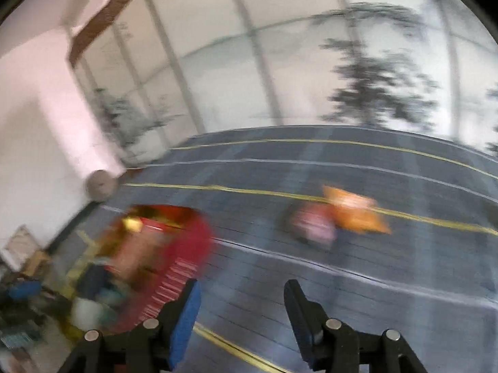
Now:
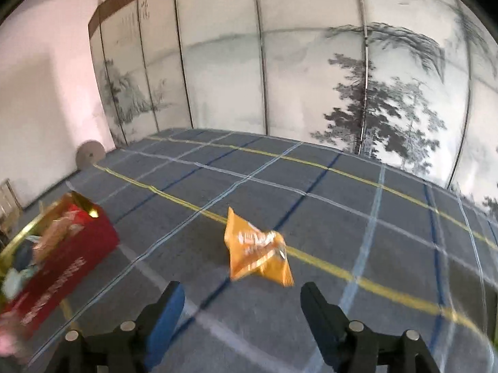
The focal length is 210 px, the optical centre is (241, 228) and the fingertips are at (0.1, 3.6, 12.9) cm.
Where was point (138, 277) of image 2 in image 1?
[263, 262]
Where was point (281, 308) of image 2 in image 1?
[392, 250]
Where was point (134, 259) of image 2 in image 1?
[247, 248]
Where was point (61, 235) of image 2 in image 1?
[147, 247]
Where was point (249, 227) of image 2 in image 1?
[346, 194]
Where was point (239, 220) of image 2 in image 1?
[336, 191]
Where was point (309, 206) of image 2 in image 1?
[362, 174]
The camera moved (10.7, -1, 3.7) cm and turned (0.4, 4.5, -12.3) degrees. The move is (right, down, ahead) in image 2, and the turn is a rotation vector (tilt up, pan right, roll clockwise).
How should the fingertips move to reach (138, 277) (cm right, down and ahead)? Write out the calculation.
Match in image 1: (263, 262)
Lens distortion: too large to triangulate
Depth by eye ≈ 19.7 cm
Right of the camera ≈ -10.8 cm
Down from the camera ≈ 5.2 cm
From the fingertips = (right, down, depth) − fingertips = (-10.8, 5.2, 19.7) − (0.1, 3.6, 12.9) = (-10.9, 1.6, 6.8) cm
Would closing now pinch that exact spot? no
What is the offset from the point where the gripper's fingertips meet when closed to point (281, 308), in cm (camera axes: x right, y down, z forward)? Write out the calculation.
Match in image 1: (392, 250)
Lens distortion: too large to triangulate
Depth by eye ≈ 16.4 cm
Right of the camera ≈ 3.4 cm
Down from the camera ≈ 6.8 cm
From the fingertips = (right, down, depth) − fingertips = (3.4, 6.8, 16.4) − (0.1, 3.6, 12.9) = (3.3, 3.2, 3.5) cm
Would closing now pinch that exact spot? no
